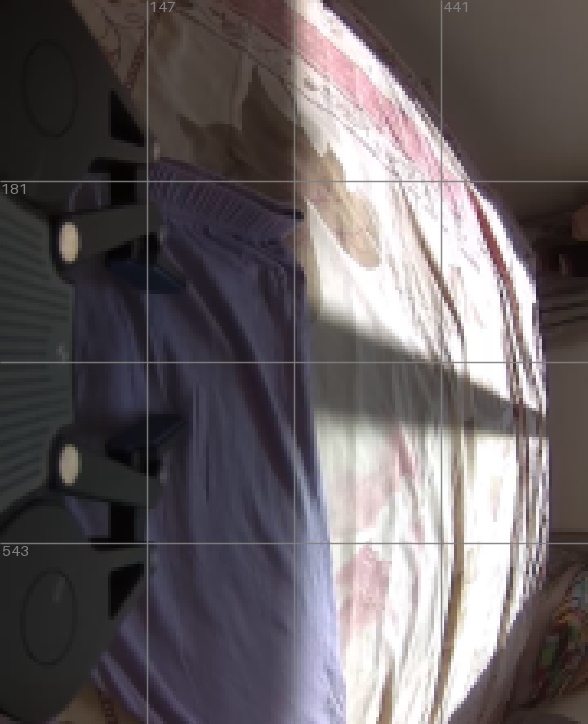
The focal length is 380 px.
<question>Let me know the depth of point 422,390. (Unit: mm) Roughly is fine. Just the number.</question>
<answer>355</answer>
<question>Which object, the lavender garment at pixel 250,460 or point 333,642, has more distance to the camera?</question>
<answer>point 333,642</answer>
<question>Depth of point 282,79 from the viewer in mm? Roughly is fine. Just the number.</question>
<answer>272</answer>
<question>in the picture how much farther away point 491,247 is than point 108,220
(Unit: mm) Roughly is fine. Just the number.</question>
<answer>676</answer>
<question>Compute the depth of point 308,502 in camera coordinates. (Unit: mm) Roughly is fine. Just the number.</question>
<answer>219</answer>
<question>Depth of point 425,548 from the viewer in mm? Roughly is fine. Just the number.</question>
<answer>338</answer>
